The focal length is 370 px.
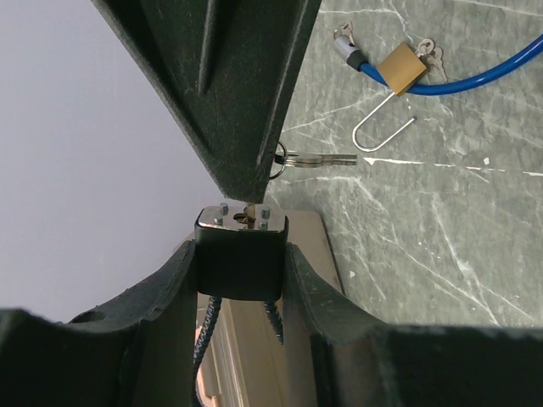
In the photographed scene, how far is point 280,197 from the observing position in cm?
73.7

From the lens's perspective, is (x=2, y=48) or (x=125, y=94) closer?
(x=2, y=48)

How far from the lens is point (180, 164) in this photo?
0.679 meters

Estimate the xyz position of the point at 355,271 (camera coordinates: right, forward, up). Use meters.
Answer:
(0.130, 0.569, -0.106)

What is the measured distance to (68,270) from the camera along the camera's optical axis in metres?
0.607

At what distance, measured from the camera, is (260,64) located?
9.6cm

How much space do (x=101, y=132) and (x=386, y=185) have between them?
0.458 meters

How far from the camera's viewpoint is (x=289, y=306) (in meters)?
0.114

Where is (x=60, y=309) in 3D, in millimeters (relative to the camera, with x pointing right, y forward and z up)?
(-361, 611, -182)

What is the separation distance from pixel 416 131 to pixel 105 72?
19.00 inches

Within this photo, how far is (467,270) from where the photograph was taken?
41.9 centimetres

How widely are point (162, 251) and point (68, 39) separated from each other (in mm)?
386

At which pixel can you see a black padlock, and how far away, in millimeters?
[240,259], 131 millimeters

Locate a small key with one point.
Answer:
(248, 209)

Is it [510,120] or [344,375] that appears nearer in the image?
[344,375]

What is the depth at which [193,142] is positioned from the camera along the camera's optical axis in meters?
0.107

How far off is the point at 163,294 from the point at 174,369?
0.020 m

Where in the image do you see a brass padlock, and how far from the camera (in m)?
[401, 67], 0.457 m

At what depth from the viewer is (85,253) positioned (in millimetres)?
618

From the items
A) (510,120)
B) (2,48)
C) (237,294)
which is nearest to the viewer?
(237,294)
